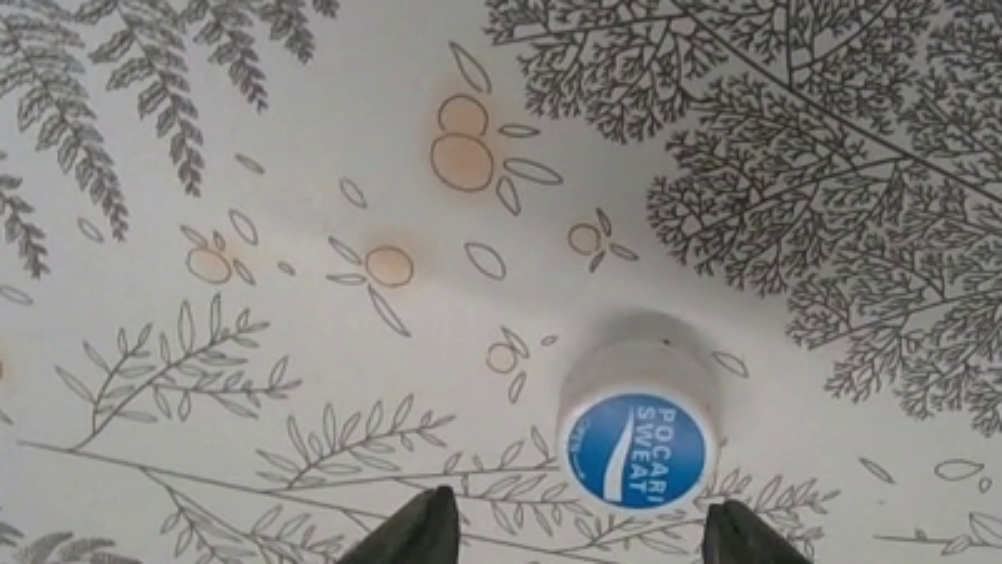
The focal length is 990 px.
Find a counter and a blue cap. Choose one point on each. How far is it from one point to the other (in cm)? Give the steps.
Counter: pixel (86, 94), depth ≈ 16.7 cm
Blue cap: pixel (635, 449), depth ≈ 17.4 cm
Offset across the image ≈ 11.2 cm
Depth offset = 17.4 - 16.7 = 0.7 cm
Distance = sqrt(offset across the image^2 + depth offset^2) = sqrt(11.2^2 + 0.7^2) = 11.2 cm
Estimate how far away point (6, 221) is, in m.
0.180
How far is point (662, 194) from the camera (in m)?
0.167
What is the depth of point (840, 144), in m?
0.160
